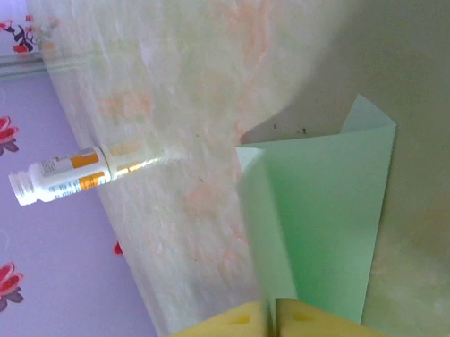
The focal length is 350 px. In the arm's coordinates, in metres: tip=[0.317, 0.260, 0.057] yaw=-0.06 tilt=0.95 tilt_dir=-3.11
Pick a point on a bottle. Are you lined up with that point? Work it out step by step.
Bottle: pixel (52, 179)
Where the gripper would land if it went straight down: (374, 252)
Error right in the picture ≈ -0.402 m
Error up in the picture ≈ -0.120 m (measured parallel to the ground, though from here the point appears above the landing spot)
Picture right, in the arm's axes = (cos(yaw), sin(yaw)) = (cos(-0.06), sin(-0.06)) = (0.998, -0.060)
Picture up, in the arm's axes = (-sin(yaw), cos(yaw)) = (0.060, 0.998)
Move = error right × picture right + error up × picture up = -0.402 × (0.998, -0.060) + (-0.120) × (0.060, 0.998) = (-0.408, -0.096) m
Target = tip + move = (0.317, 0.260) + (-0.408, -0.096) = (-0.091, 0.164) m
Distance to move = √((-0.408)² + (-0.096)²) = 0.419 m
Lined up (within 0.02 m)? 0.419 ≥ 0.02, so no
